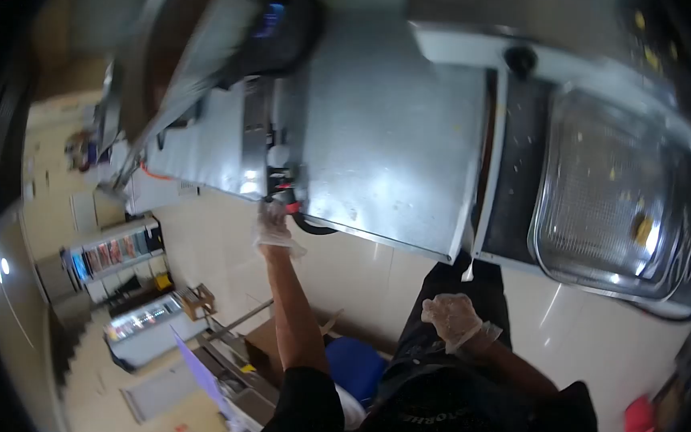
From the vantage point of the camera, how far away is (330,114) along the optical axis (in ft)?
1.409

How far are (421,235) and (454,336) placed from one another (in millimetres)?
174

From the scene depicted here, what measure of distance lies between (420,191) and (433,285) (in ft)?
1.733

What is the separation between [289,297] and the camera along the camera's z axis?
420 millimetres

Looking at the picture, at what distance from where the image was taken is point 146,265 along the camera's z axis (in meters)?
2.590

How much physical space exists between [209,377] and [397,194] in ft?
4.371

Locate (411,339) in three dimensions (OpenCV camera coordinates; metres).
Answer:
(0.162, 0.306, 0.544)

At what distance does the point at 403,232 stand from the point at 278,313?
0.267 meters

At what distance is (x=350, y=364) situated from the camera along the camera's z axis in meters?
1.019

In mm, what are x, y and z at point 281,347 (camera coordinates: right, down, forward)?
(-112, 225, 372)

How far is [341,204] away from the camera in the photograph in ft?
1.496

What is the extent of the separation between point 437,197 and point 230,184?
1.674ft

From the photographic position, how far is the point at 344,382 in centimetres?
93.3

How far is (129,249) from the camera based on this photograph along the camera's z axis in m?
2.398

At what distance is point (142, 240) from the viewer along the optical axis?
2593mm

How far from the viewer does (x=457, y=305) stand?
13.96 inches

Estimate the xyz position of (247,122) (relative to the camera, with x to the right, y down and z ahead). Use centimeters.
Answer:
(-19.9, -19.0, 44.7)

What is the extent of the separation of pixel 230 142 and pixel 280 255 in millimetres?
331
